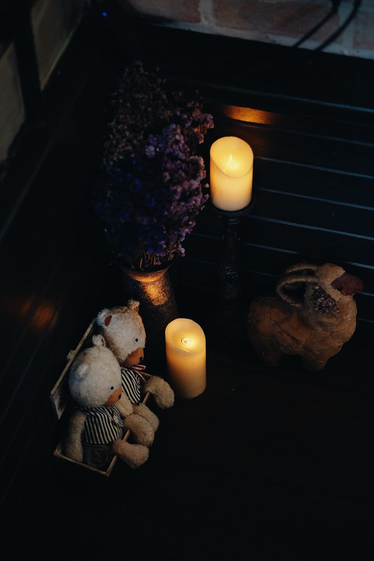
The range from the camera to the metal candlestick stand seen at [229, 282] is 68.3 in.
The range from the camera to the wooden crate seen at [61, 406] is 62.2 in.
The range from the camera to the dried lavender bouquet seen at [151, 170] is 57.6 in.
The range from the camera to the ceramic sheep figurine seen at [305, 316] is 66.9 in.
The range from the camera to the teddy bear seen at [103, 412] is 63.1 in.
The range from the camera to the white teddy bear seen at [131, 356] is 66.1 in.
